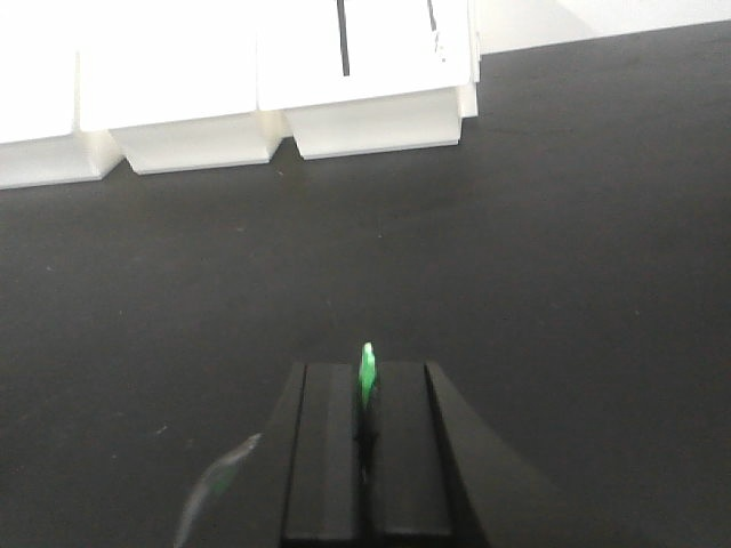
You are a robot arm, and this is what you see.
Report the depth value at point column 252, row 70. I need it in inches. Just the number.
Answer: 16.8
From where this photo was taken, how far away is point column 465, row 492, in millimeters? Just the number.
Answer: 73
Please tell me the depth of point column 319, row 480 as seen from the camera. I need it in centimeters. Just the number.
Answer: 7.9
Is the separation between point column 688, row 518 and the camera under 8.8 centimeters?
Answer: No.
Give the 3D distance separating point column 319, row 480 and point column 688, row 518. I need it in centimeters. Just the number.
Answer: 16.1
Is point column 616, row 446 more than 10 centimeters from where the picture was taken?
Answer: Yes.
